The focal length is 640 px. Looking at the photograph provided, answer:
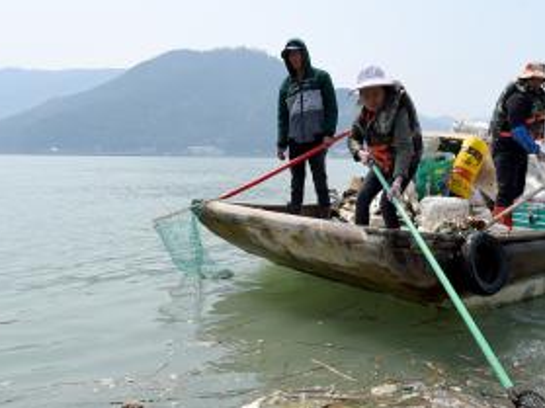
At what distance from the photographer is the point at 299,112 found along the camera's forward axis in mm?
8208

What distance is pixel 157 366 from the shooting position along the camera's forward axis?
5.83m

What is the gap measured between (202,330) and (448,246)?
2.83 meters

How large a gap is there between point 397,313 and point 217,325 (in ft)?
6.57

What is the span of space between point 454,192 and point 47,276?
652 centimetres

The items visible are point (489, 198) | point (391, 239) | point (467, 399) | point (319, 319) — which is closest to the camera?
point (467, 399)

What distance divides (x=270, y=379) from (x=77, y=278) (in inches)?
233

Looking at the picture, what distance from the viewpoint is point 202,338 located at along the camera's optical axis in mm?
6650

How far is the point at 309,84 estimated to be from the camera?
8.11 metres

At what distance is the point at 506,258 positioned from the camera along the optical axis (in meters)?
6.15

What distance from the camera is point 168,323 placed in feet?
24.1

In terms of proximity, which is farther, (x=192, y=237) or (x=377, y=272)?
(x=192, y=237)

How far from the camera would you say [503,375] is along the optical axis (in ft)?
12.4

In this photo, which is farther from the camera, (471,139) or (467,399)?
(471,139)

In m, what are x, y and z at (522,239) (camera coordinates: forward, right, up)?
(6.47, 2.62, -0.37)

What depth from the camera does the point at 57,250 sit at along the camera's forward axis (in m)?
13.6

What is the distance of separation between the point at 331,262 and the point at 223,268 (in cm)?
456

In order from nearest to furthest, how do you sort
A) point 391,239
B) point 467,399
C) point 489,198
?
1. point 467,399
2. point 391,239
3. point 489,198

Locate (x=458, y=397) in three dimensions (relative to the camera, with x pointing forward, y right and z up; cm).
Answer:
(463, 140, -146)

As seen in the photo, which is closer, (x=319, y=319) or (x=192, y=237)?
(x=319, y=319)

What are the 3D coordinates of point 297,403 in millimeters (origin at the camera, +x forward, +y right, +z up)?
(4689, 193, -1481)

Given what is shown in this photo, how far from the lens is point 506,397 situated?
4609 millimetres

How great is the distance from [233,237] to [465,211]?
9.41 feet
